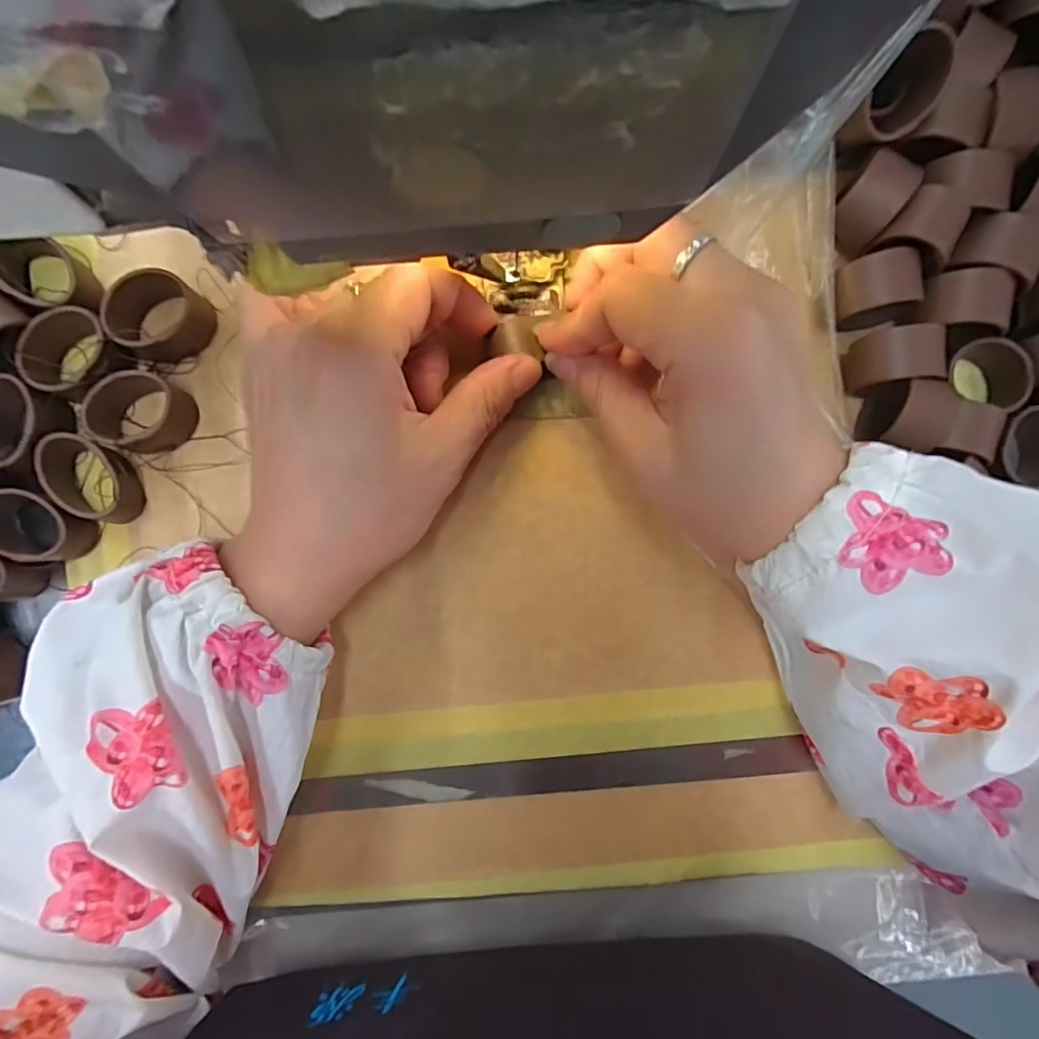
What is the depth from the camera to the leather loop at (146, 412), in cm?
19.5
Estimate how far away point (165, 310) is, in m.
0.185
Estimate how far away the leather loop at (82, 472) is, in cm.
19.5
